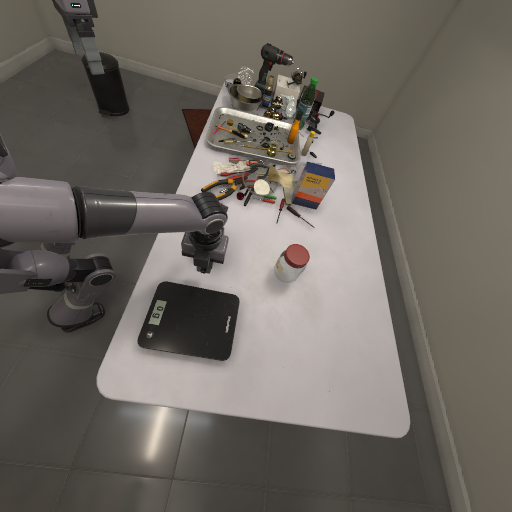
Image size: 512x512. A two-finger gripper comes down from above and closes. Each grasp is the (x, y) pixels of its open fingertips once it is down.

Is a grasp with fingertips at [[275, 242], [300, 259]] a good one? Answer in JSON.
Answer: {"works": false, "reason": "finger_hits_object"}

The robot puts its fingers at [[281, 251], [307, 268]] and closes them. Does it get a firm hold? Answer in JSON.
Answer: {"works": true}

